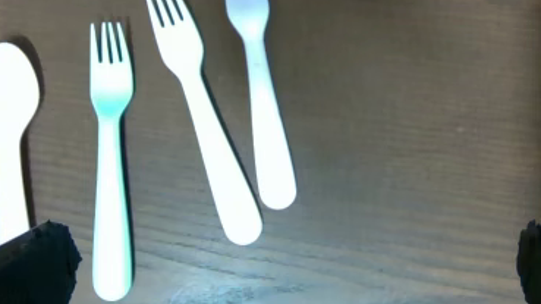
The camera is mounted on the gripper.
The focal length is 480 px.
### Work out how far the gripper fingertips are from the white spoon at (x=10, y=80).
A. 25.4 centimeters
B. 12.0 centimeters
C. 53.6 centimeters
A. 25.4 centimeters

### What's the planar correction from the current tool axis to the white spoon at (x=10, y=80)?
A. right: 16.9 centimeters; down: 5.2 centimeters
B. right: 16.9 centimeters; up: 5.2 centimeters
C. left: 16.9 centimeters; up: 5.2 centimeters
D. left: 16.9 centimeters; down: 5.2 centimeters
D. left: 16.9 centimeters; down: 5.2 centimeters

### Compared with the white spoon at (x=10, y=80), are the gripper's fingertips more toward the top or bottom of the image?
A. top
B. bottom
B. bottom

